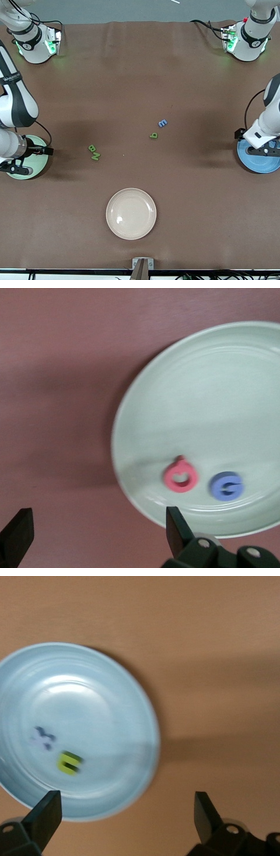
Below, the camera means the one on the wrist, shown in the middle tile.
The blue letter at pixel x=227, y=484 measures three centimetres across.
